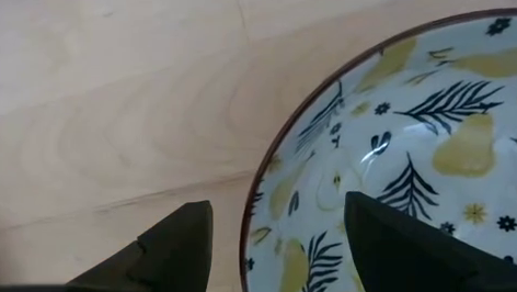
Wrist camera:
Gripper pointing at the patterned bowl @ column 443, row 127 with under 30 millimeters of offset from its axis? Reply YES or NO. NO
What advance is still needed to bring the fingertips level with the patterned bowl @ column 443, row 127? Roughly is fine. about 19 millimeters
